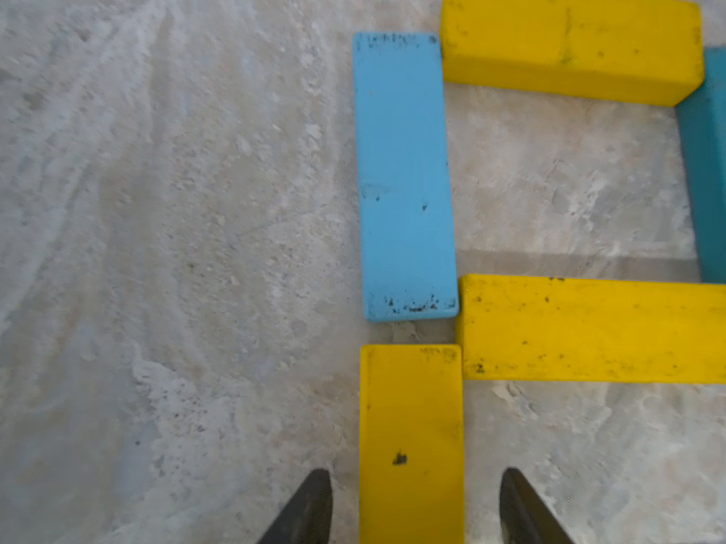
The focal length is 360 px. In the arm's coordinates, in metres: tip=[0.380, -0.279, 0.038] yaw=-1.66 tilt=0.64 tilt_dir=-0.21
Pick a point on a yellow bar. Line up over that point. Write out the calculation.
Yellow bar: pixel (411, 376)
Where the gripper would land: (415, 472)
Offset right in the picture ≈ -0.001 m
Offset up in the picture ≈ 0.025 m
Picture right, in the arm's axes = (cos(yaw), sin(yaw)) = (cos(-1.66), sin(-1.66)) = (-0.089, -0.996)
Picture up, in the arm's axes = (-sin(yaw), cos(yaw)) = (0.996, -0.089)
Move = offset right · picture right + offset up · picture up = -0.001 · (-0.089, -0.996) + 0.025 · (0.996, -0.089) = (0.025, -0.001) m
Goal = tip + move = (0.380, -0.279) + (0.025, -0.001) = (0.405, -0.280) m
Length of the move = √(0.025² + (-0.001)²) = 0.025 m
Lined up already (within 0.02 m)? 0.025 ≥ 0.02, so no
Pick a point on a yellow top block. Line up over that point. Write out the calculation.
Yellow top block: pixel (528, 34)
Where the gripper would land: (415, 472)
Offset right in the picture ≈ 0.038 m
Offset up in the picture ≈ 0.128 m
Picture right, in the arm's axes = (cos(yaw), sin(yaw)) = (cos(-1.66), sin(-1.66)) = (-0.089, -0.996)
Picture up, in the arm's axes = (-sin(yaw), cos(yaw)) = (0.996, -0.089)
Move = offset right · picture right + offset up · picture up = 0.038 · (-0.089, -0.996) + 0.128 · (0.996, -0.089) = (0.124, -0.049) m
Goal = tip + move = (0.380, -0.279) + (0.124, -0.049) = (0.504, -0.328) m
Length of the move = √(0.124² + (-0.049)²) = 0.133 m
Lined up already (within 0.02 m)? 0.133 ≥ 0.02, so no
